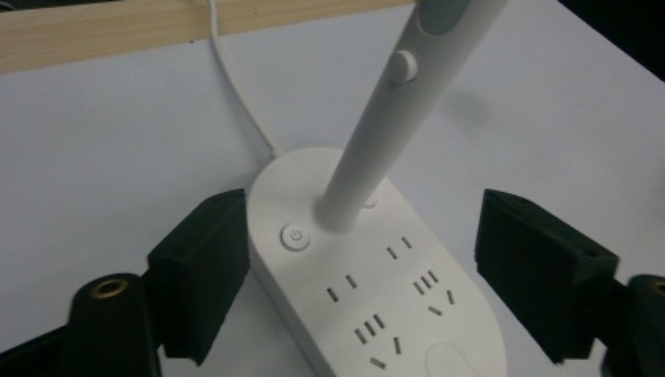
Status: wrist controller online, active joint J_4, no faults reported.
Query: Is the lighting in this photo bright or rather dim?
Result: Rather dim
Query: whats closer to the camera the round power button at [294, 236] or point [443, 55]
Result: Point [443, 55]
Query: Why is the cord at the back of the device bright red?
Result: The cord isn't red; it is white.
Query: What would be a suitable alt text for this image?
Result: A white power strip with a post rising from it sits on a pale surface between two dark gripper fingers.
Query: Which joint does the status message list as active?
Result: The status message lists J_4 as the active joint.
